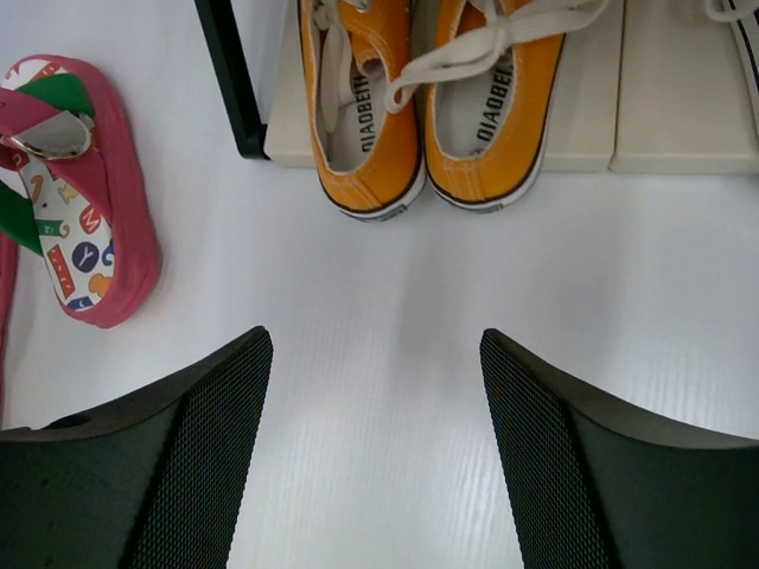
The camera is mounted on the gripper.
Prompt: After turning the printed photo 360 degrees, which side of the black frame bar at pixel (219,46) is the flip-flop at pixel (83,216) on, left or right?
Response: left

Prompt: To drag the flip-flop toward the middle of the image, which side of it do you hold, right or left?
Response: right

Prompt: If a depth cutoff kept only the closer of the orange canvas sneaker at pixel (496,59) and the flip-flop, would the orange canvas sneaker be cut out?
Response: no

Prompt: Ranking the objects by how close they appear to the image's bottom edge, closest first, does the orange canvas sneaker rank above the flip-flop?
Response: no

Prompt: If the image were flipped top-to-bottom, would the orange canvas sneaker lie to the right or left of the black frame bar?
Response: right

Prompt: Raising the minimum range of a depth filter until one of the flip-flop or the orange canvas sneaker is dropped, which goes first?
Response: the orange canvas sneaker

